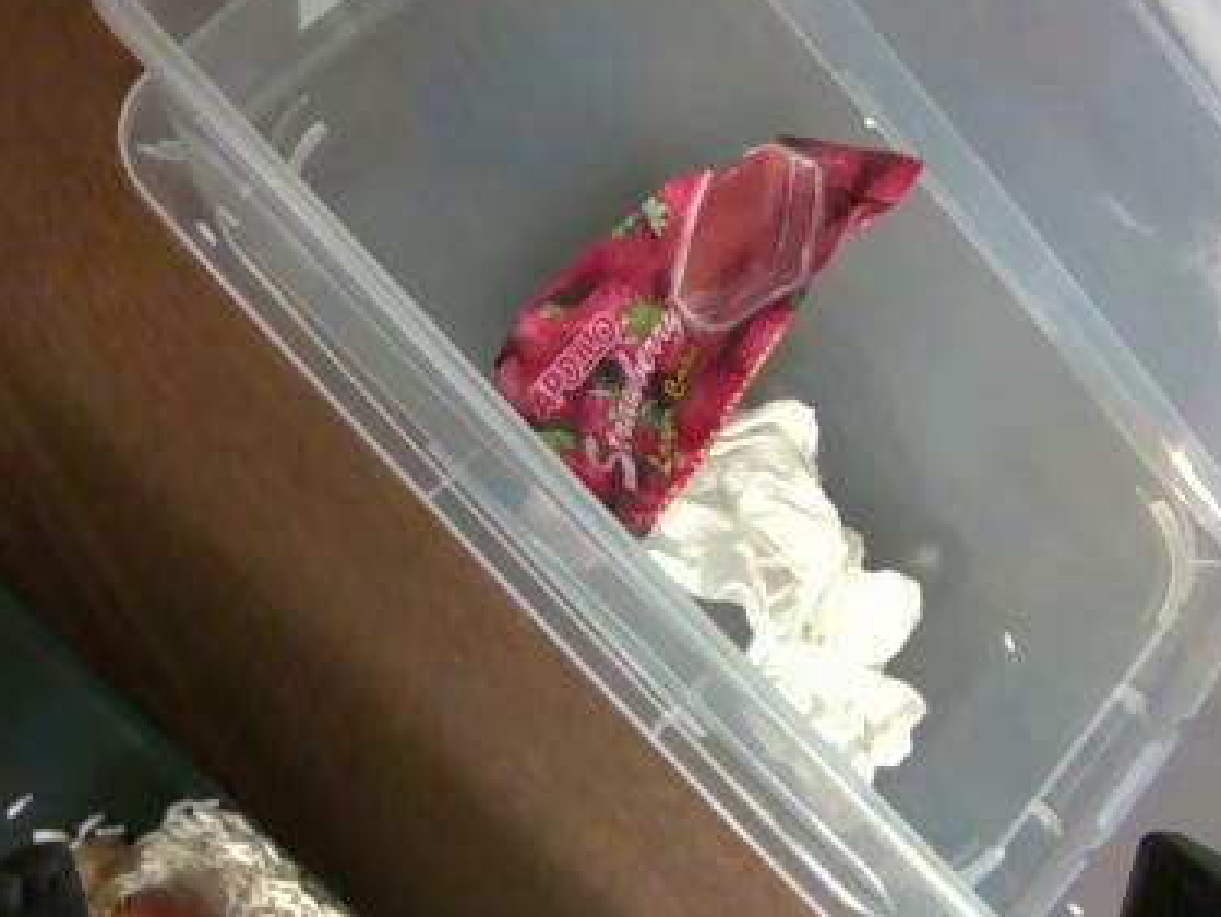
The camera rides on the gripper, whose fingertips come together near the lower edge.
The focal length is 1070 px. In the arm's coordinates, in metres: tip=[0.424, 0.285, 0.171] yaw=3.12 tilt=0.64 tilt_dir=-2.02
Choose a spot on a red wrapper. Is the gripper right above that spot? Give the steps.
Red wrapper: at (646, 338)
Where the gripper would land: (398, 734)
Error right in the image ≈ 0.057 m
Error up in the image ≈ 0.101 m
Image right, in the arm's axes = (cos(yaw), sin(yaw)) = (cos(3.12), sin(3.12)) = (-1.000, 0.022)
Image up, in the arm's axes = (-sin(yaw), cos(yaw)) = (-0.022, -1.000)
Move = error right × image right + error up × image up = 0.057 × (-1.000, 0.022) + 0.101 × (-0.022, -1.000) = (-0.059, -0.100) m
Goal = tip + move = (0.424, 0.285) + (-0.059, -0.100) = (0.365, 0.185) m
Distance to move = √((-0.059)² + (-0.100)²) = 0.116 m
Lined up (within 0.02 m)? 0.116 ≥ 0.02, so no
